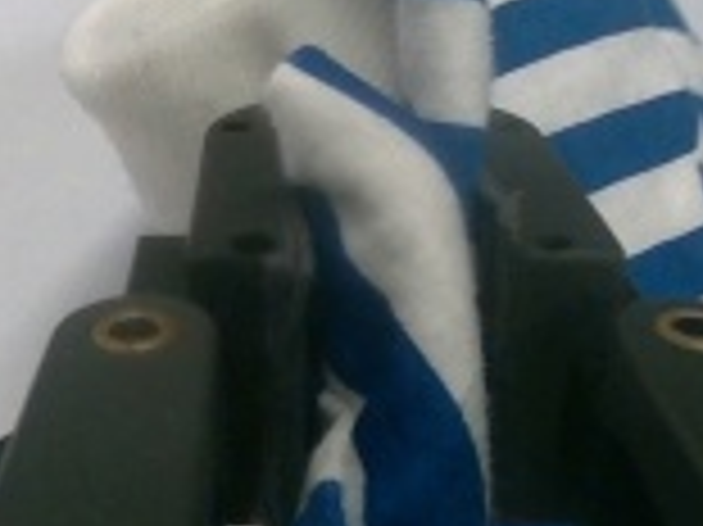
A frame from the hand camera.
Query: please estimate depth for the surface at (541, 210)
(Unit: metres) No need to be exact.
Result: Maybe 0.09 metres.
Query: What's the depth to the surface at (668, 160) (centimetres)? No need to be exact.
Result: Estimated at 14 centimetres.
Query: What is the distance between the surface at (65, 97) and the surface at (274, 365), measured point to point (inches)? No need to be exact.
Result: 4 inches or so.
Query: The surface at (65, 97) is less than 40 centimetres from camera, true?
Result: Yes
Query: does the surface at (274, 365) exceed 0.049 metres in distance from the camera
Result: Yes
